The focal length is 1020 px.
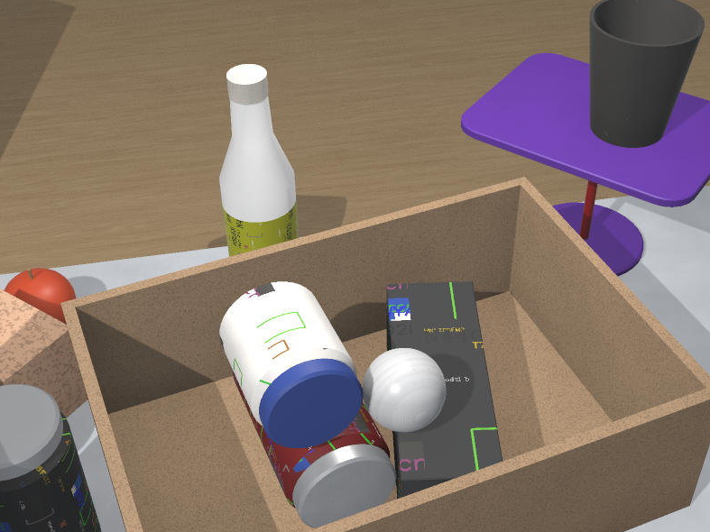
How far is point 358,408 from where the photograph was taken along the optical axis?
26.25 inches

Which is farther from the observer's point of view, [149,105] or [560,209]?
[149,105]

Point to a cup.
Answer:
(639,70)

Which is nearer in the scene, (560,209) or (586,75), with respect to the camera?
(586,75)

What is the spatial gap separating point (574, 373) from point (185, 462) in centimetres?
31.8

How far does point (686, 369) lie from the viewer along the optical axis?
2.222 ft

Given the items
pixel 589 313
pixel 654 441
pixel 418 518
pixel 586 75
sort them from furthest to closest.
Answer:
1. pixel 586 75
2. pixel 589 313
3. pixel 654 441
4. pixel 418 518

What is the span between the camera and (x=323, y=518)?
701 millimetres

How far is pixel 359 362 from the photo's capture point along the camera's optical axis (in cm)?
84.5

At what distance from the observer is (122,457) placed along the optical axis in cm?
77.4

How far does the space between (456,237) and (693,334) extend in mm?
222

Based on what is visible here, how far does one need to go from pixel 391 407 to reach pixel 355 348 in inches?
7.65

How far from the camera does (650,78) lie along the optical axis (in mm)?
784

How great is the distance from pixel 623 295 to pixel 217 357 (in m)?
0.318

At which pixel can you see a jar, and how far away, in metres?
(290, 365), 0.642 metres

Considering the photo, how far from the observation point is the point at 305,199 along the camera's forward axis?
222.4 centimetres

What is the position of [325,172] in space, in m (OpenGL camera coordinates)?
(-0.067, 0.210, -2.299)

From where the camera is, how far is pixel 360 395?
66.0 cm

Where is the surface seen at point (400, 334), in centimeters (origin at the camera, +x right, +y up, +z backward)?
(3.4, -5.2, -77.2)

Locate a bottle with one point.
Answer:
(255,169)

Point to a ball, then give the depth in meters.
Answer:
[404, 389], 0.663 meters
